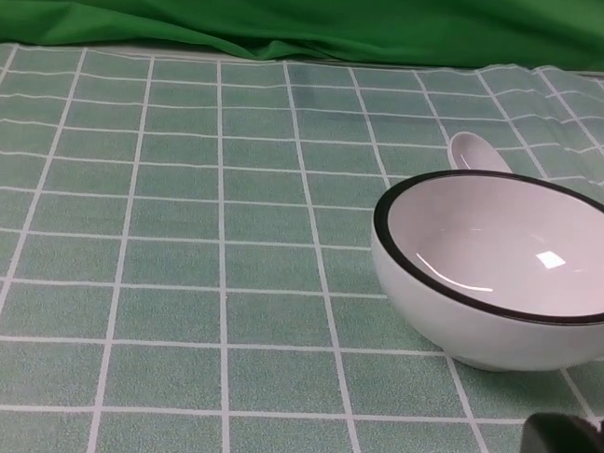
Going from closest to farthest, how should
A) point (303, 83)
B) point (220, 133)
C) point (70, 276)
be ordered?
1. point (70, 276)
2. point (220, 133)
3. point (303, 83)

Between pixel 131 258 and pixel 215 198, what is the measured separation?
71 millimetres

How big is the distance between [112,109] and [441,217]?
24.3 cm

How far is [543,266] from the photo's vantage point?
0.37 metres

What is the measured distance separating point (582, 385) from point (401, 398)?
78mm

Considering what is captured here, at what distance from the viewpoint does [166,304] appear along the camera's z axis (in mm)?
366

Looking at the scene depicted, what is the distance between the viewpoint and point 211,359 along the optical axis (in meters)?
0.34

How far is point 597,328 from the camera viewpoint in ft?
0.99

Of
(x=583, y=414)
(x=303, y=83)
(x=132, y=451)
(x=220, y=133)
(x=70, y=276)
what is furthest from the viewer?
(x=303, y=83)

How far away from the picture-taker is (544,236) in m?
0.38

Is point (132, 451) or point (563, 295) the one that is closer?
point (132, 451)

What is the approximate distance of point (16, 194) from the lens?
42.8cm

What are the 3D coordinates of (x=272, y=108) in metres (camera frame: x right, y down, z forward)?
(-0.019, -0.076, 0.549)

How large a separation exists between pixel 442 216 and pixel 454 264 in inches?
0.92

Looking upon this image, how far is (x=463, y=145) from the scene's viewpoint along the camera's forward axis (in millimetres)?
510

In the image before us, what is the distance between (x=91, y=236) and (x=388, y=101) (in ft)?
0.83

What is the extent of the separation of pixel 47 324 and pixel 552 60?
0.45 meters

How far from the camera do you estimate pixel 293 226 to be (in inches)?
17.00

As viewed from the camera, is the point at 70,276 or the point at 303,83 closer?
the point at 70,276

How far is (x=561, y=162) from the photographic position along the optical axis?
0.52m

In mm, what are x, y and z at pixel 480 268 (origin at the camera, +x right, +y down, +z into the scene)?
(78, 19, 370)

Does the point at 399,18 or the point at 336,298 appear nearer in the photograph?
the point at 336,298

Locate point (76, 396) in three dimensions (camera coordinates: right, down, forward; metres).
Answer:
(-0.085, 0.064, 0.311)
